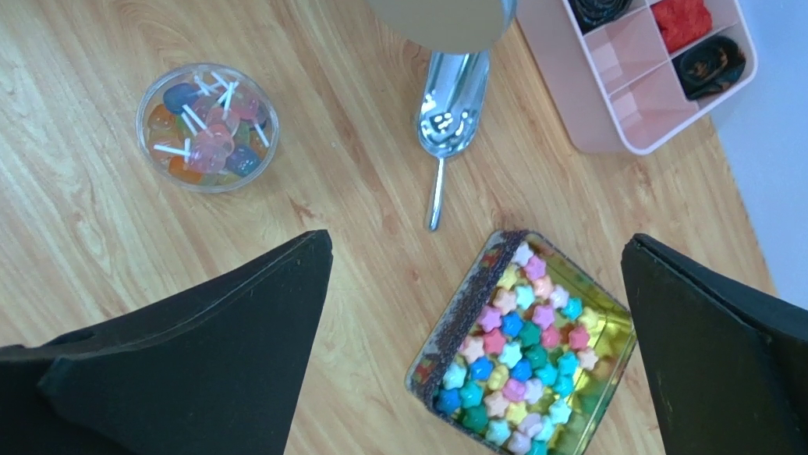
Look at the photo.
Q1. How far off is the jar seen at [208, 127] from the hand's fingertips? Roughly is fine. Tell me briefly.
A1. Something like 256 millimeters.

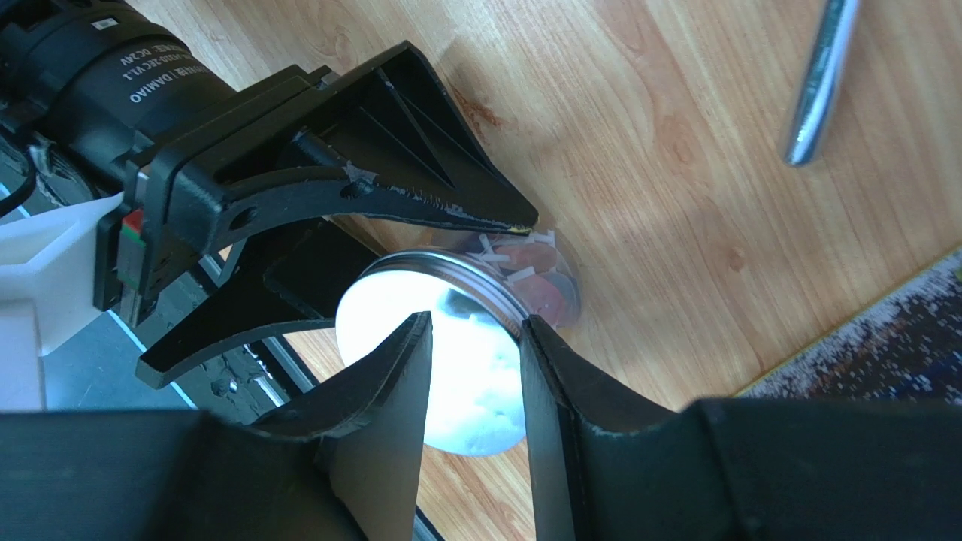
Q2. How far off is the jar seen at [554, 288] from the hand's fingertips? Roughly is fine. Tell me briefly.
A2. Something like 50 millimeters.

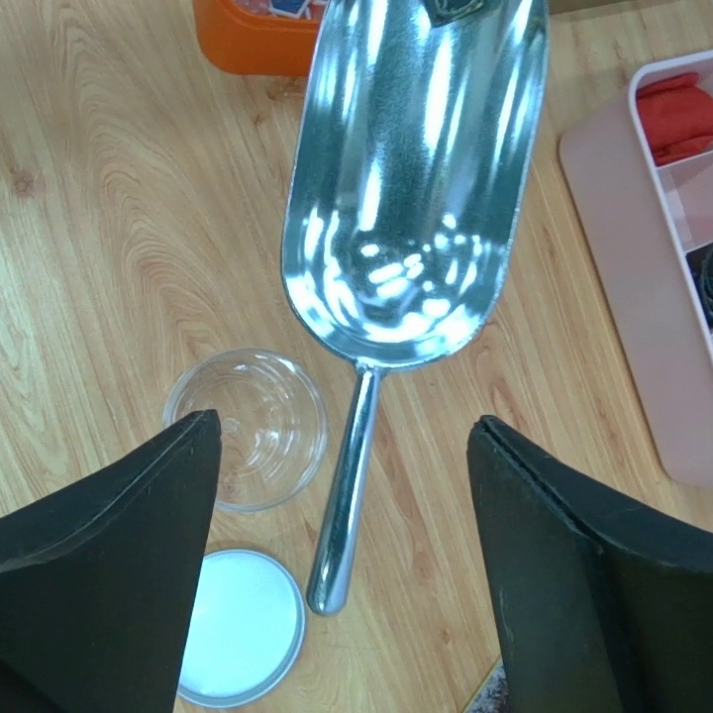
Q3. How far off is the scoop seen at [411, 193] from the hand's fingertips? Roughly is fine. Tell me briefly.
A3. Something like 59 millimeters.

